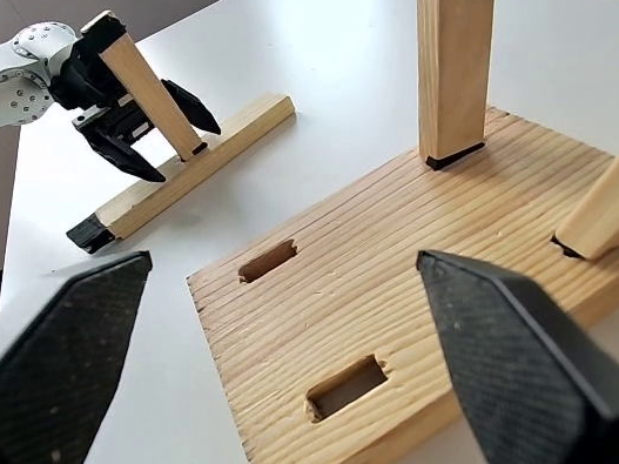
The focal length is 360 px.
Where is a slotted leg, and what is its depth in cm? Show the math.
Position in the image: (456, 9)
Opposite edges: (418, 54), (489, 54)
Span in pixels = 489 − 418 = 71 px
Physical span ≈ 3.6 cm
Depth = focal length × physical span ÷ span in pixels = 360 × 3.6 ÷ 71 = 18.3 cm
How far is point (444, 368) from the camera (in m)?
0.15
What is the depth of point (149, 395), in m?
0.21
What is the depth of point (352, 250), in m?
0.20
